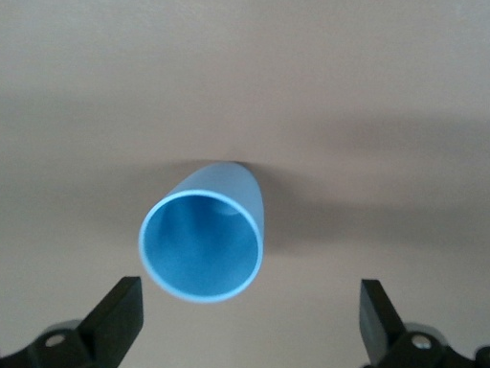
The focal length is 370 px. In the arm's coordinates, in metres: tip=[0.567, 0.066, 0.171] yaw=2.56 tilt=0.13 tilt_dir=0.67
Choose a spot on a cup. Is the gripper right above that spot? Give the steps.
Cup: pixel (202, 242)
Spot straight below the gripper: (272, 174)
Offset right in the picture: about -0.055 m
Offset up in the picture: about -0.043 m
Picture right, in the arm's axes = (cos(yaw), sin(yaw)) = (cos(2.56), sin(2.56)) = (-0.836, 0.549)
Picture up, in the arm's axes = (-sin(yaw), cos(yaw)) = (-0.549, -0.836)
Move = offset right * picture right + offset up * picture up = -0.055 * (-0.836, 0.549) + (-0.043) * (-0.549, -0.836) = (0.070, 0.006) m
Goal = tip + move = (0.567, 0.066) + (0.070, 0.006) = (0.637, 0.072) m
Length of the move = sqrt(0.070^2 + 0.006^2) = 0.070 m
Lined up (within 0.02 m)? 0.070 >= 0.02, so no
